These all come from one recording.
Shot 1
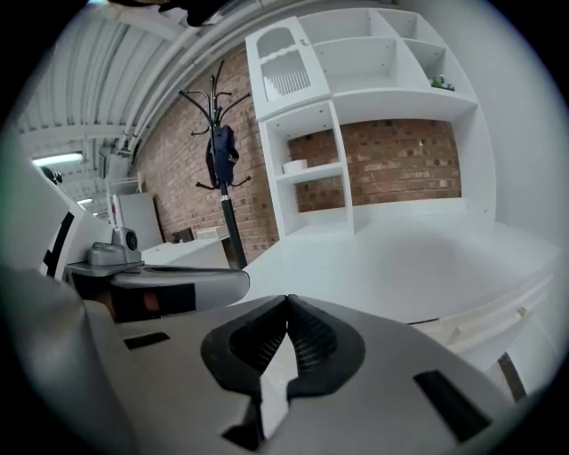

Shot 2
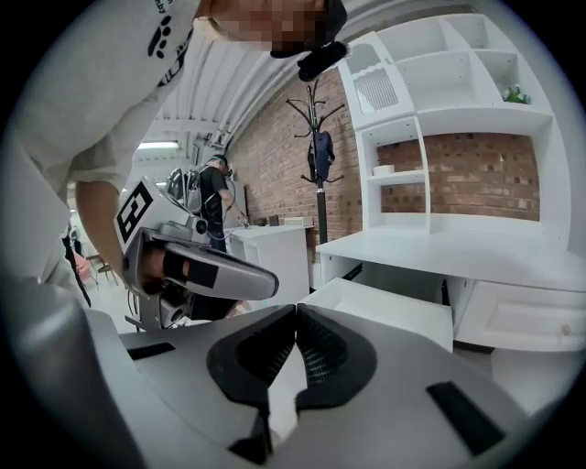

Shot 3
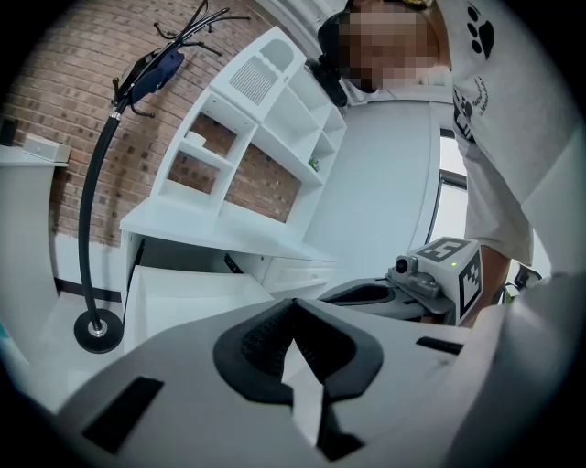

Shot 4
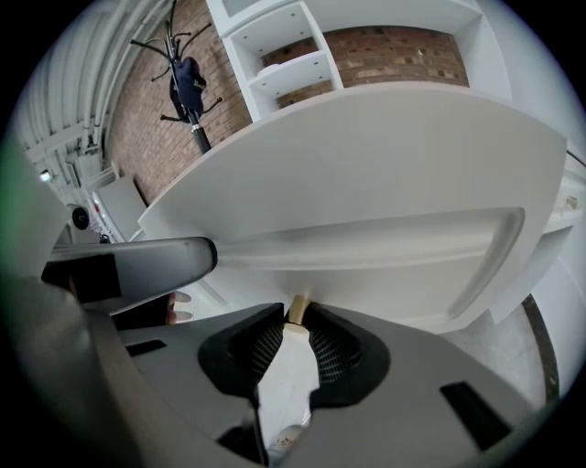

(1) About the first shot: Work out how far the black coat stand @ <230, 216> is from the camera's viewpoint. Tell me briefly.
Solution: The black coat stand @ <230, 216> sits about 0.638 meters away.
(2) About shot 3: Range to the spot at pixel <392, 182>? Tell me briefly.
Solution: About 1.071 meters from the camera.
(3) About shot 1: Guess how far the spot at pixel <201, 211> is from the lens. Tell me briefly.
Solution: Its depth is about 1.185 meters.
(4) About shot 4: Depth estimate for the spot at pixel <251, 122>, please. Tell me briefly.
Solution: Maybe 0.632 meters.
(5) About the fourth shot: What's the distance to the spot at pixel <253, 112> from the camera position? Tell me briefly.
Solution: Roughly 0.354 meters.
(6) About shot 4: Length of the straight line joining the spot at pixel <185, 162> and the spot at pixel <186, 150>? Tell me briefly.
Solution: Somewhere around 0.106 meters.
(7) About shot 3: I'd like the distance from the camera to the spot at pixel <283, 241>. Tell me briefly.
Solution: Approximately 0.782 meters.
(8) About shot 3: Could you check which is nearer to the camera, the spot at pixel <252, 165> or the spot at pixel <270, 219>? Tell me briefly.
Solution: Should be the spot at pixel <252, 165>.
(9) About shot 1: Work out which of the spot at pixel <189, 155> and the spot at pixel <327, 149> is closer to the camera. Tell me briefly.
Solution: The spot at pixel <327, 149>.
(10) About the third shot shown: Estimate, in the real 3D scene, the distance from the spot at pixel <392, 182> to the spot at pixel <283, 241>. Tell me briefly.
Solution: It's about 1.142 meters.
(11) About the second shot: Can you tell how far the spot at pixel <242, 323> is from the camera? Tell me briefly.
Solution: It's 0.072 meters away.
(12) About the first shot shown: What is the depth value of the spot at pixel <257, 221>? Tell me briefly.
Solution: I'd estimate 0.972 meters.
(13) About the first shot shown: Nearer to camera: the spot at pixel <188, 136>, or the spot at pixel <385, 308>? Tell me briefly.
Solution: The spot at pixel <385, 308>.
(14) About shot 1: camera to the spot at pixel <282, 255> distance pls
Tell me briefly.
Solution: It's about 0.424 meters away.
